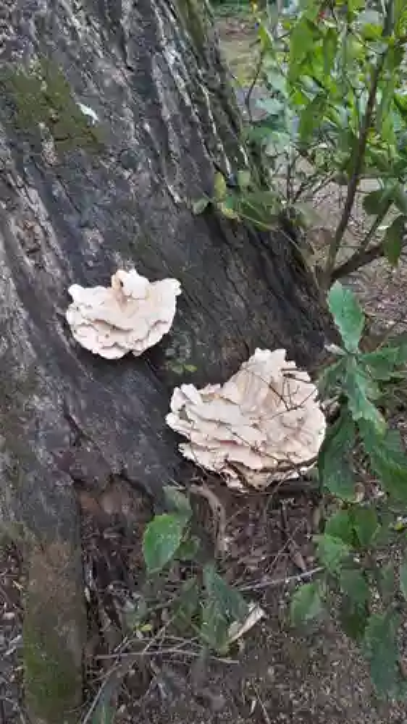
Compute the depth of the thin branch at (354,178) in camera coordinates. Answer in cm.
Close to 221.8cm.
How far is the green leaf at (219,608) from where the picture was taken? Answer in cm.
The green leaf at (219,608) sits about 176.6cm away.
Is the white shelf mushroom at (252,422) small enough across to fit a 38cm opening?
yes
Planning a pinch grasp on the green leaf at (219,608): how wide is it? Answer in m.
Approximately 0.066m.
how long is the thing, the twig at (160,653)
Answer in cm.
I make the twig at (160,653) about 22.6cm.
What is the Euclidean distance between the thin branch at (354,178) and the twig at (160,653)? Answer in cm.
I get 92.3cm.
